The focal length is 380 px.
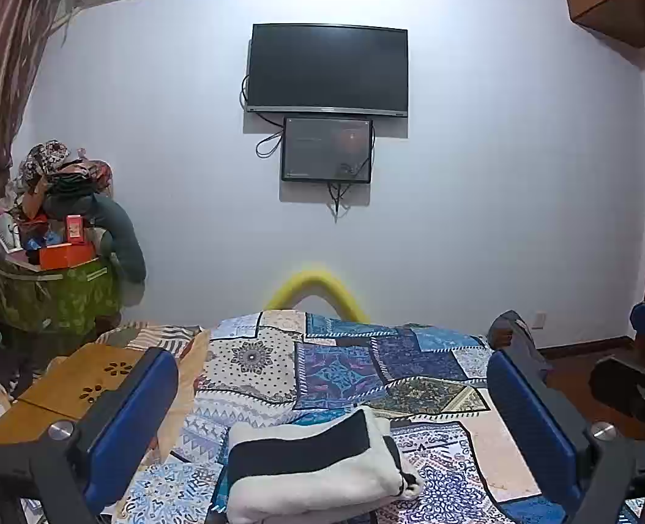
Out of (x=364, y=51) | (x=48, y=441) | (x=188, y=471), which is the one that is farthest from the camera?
(x=364, y=51)

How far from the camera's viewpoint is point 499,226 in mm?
1761

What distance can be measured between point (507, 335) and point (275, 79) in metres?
1.412

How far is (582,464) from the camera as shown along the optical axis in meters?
0.062

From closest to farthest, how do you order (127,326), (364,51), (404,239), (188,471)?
(188,471)
(127,326)
(364,51)
(404,239)

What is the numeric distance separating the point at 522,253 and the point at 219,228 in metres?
1.549

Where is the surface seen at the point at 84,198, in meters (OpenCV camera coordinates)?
(-1.069, -0.270, 1.424)

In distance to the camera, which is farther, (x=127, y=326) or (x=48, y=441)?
(x=127, y=326)

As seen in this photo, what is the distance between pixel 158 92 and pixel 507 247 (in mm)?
1927

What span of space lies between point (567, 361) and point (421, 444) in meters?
1.927

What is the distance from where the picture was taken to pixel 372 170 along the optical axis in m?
1.689

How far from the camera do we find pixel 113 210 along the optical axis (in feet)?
4.997

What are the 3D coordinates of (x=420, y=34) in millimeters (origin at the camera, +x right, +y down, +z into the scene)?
(474, -1109, 1556)

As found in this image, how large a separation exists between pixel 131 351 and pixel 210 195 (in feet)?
3.074

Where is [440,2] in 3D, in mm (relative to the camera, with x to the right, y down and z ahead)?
(600, -1322, 1518)

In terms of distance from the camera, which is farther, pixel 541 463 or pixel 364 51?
pixel 364 51

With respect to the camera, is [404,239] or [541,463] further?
[404,239]

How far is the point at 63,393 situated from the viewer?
2.206 ft

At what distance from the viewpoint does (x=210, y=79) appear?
158.3 centimetres

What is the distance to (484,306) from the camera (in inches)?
72.71

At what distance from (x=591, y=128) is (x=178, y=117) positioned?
2.239 metres

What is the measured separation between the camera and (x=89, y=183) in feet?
4.796

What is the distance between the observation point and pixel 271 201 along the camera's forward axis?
1707mm
